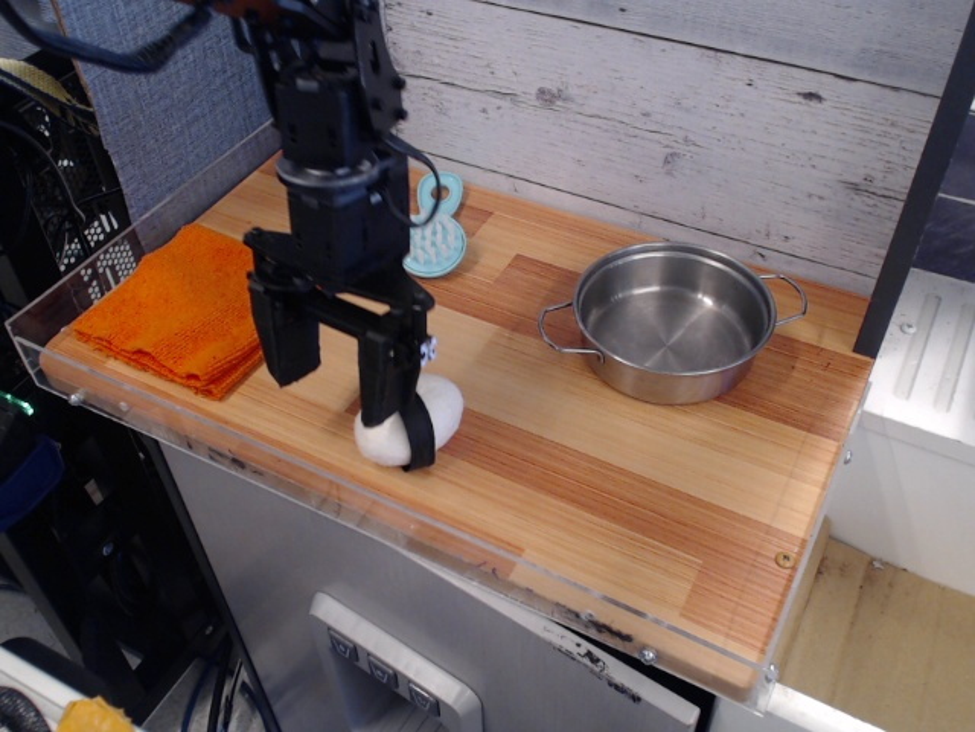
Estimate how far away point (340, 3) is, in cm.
30.5
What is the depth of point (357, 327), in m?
0.391
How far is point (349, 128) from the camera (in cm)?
34.8
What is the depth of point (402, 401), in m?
0.411
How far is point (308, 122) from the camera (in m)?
0.348
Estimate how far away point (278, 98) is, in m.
0.348
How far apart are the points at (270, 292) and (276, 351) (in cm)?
2.9
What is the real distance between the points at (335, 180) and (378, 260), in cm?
4.9
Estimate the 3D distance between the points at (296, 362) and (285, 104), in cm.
12.9
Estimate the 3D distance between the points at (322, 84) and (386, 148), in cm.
5.4
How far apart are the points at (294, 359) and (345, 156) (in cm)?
11.6
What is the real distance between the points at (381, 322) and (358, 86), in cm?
9.3
